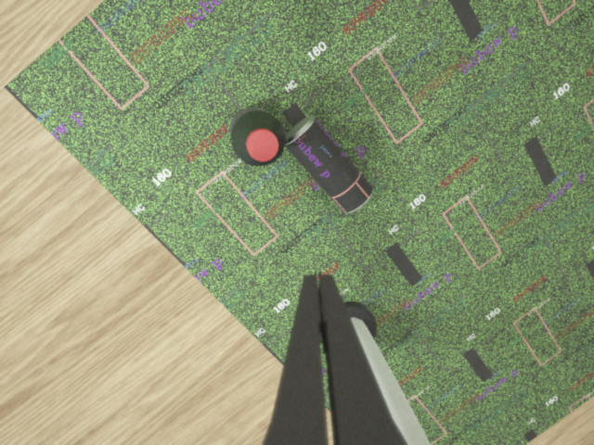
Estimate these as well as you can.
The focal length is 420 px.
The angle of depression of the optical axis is 69°.
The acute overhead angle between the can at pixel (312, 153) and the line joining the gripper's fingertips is 50°.
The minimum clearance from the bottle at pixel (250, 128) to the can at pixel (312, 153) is 1.1 cm.
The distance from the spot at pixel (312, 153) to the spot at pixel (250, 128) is 12.2 cm.
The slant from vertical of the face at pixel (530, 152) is 90°.
